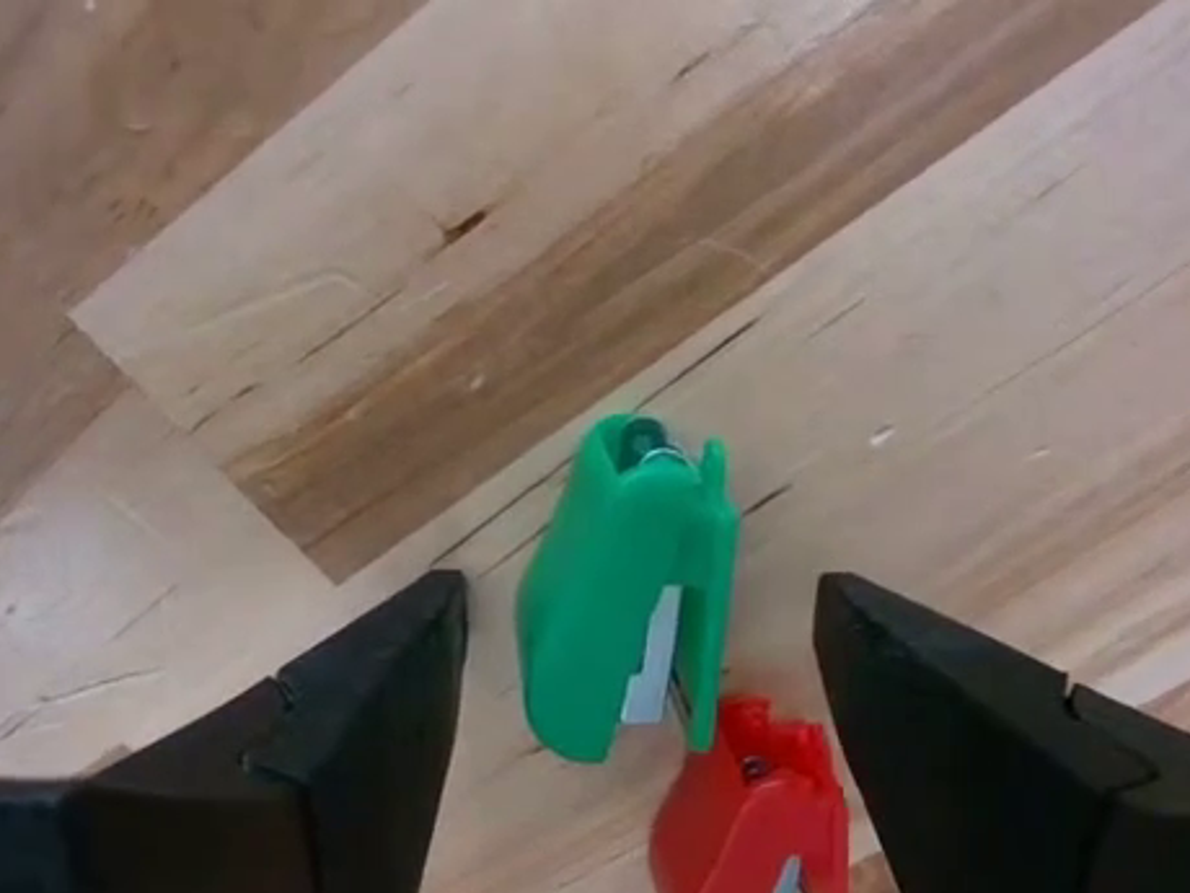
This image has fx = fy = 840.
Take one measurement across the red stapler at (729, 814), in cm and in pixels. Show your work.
Real size ≈ 2.5 cm
Opposite edges: (660, 814), (847, 814)
Size in pixels = 847 − 660 = 187 px
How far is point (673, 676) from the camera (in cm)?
10.0
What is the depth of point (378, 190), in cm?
8.0
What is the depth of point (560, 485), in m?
0.095
